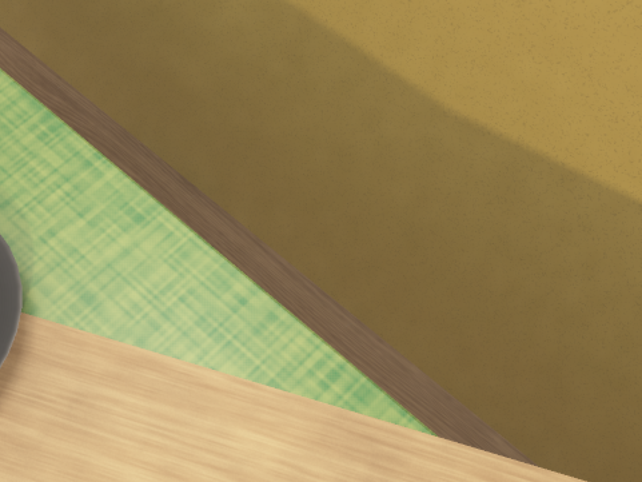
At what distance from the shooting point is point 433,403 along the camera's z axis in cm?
127.8

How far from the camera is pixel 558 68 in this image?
733 mm

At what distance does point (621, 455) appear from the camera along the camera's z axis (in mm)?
1063

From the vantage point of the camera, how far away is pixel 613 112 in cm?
72.3

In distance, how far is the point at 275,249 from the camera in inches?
54.65
